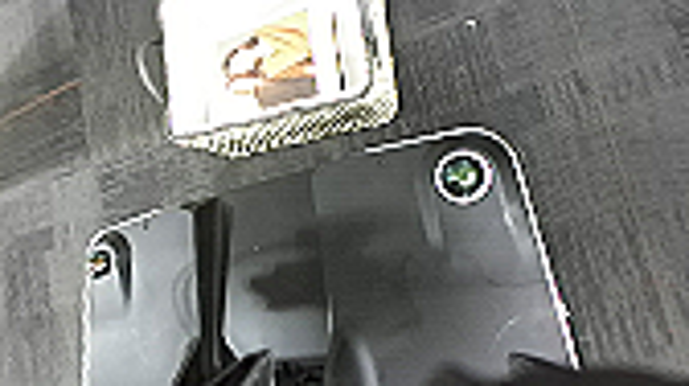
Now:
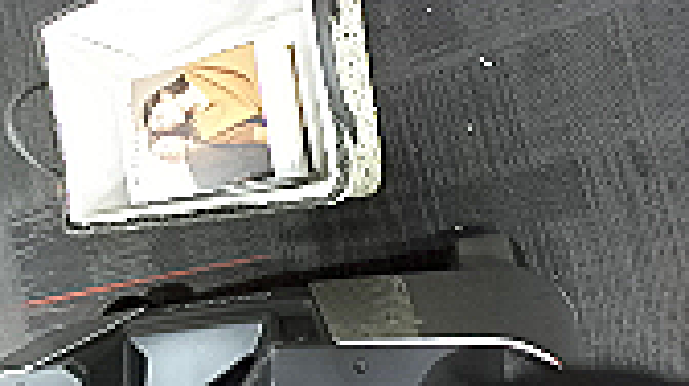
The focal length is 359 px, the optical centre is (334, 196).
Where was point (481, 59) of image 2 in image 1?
[468, 21]
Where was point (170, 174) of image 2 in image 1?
[242, 105]
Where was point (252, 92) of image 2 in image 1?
[304, 43]
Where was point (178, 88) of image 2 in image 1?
[250, 45]
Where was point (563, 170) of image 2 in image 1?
[528, 94]
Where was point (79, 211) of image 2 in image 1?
[179, 129]
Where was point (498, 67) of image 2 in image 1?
[481, 26]
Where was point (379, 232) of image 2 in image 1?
hidden
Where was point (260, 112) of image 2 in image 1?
[309, 54]
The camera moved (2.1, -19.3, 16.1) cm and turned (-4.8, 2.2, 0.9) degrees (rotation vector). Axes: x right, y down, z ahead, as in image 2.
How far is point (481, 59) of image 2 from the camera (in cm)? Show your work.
Match in image 1: (468, 21)
Lens distortion: small
With the camera's turn undone = (468, 21) rotated by (4.8, -2.2, -0.9) degrees = (455, -17)
Disparity in y = -17 - 59 = -76 px
Pixels from centre = -17 - 196 = -213 px
Depth = (focal length · move down - pixels from centre · move ahead) / disparity = (359 · (-19.3) - (-213) · 16.1) / (-76) = (-6928.7 - (-3429.3)) / (-76) = -3499.4 / (-76) = 46.0 cm
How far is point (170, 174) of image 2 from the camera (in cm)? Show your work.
Match in image 1: (242, 105)
Lens distortion: small
With the camera's turn undone = (242, 105) rotated by (4.8, -2.2, -0.9) degrees = (223, 73)
Disparity in y = 73 - 174 = -101 px
Pixels from centre = 73 - 196 = -123 px
Depth = (focal length · move down - pixels from centre · move ahead) / disparity = (359 · (-19.3) - (-123) · 16.1) / (-101) = (-6928.7 - (-1980.3)) / (-101) = -4948.4 / (-101) = 49.0 cm
